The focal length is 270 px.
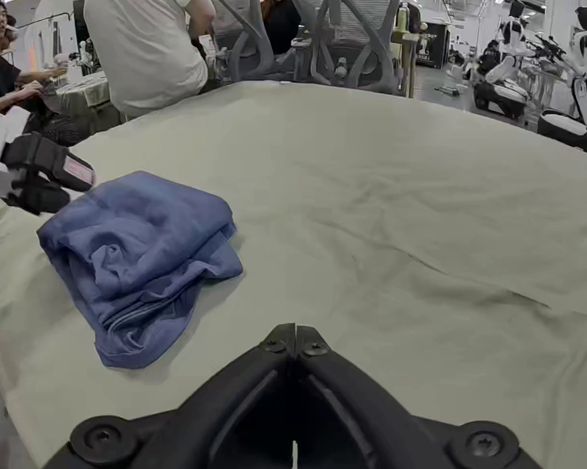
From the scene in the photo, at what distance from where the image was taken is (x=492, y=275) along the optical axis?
239 millimetres

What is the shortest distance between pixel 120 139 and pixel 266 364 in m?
0.741

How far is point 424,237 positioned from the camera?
288mm

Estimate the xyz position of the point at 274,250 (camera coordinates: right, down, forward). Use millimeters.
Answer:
(-20, 16, 280)

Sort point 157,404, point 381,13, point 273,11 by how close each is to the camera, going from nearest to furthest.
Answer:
point 157,404 → point 381,13 → point 273,11

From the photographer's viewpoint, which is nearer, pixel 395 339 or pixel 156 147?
pixel 395 339

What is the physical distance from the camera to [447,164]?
43.0 cm

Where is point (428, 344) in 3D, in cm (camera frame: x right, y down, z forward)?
(10.6, 9.0, 19.2)

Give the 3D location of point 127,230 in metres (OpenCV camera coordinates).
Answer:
(-0.157, 0.000, 0.230)

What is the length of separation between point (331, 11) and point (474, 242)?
120.0 cm

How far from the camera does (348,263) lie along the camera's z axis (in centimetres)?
26.4

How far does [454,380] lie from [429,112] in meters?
0.774

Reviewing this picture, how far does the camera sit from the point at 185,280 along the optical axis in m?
0.223

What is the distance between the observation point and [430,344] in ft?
0.629

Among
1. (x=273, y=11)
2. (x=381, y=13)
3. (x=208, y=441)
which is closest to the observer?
(x=208, y=441)

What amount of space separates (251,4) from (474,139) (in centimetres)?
122.1

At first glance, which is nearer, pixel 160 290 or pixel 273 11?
pixel 160 290

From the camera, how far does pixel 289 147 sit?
0.486m

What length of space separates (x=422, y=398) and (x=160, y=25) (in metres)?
1.252

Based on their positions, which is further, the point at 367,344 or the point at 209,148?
the point at 209,148

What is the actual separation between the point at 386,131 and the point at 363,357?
1.654 ft

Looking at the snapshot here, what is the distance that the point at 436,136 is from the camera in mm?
541

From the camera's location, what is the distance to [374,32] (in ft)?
3.214
